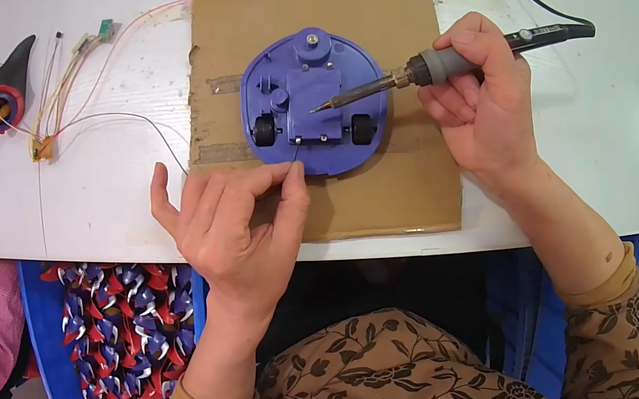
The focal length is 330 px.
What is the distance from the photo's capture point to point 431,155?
25.1 centimetres

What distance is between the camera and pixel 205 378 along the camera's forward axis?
0.800 ft

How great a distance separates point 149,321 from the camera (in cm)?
51.4

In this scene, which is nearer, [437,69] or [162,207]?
[437,69]

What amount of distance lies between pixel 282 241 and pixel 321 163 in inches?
2.51

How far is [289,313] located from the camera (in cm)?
47.5

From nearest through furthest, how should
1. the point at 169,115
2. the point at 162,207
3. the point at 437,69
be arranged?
the point at 437,69 < the point at 162,207 < the point at 169,115

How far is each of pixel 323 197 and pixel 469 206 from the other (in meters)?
0.127

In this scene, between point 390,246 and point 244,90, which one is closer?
point 244,90

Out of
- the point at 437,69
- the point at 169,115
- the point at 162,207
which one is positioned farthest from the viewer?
the point at 169,115

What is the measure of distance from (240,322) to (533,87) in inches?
13.28

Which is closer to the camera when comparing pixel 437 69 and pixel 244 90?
pixel 437 69

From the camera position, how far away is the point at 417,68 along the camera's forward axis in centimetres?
17.7

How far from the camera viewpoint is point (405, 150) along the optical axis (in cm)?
25.1

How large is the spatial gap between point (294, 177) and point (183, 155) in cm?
10.5

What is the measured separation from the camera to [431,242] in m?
0.261

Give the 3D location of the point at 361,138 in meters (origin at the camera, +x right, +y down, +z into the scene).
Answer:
(0.031, -0.044, 0.236)

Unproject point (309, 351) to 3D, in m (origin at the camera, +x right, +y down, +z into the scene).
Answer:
(-0.010, 0.175, 0.346)

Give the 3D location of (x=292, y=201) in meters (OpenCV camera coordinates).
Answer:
(-0.018, 0.001, 0.211)

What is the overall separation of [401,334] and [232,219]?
24.5cm

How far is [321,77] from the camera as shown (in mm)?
220

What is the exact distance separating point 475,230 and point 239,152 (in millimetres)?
211

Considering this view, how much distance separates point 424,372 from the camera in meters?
0.279
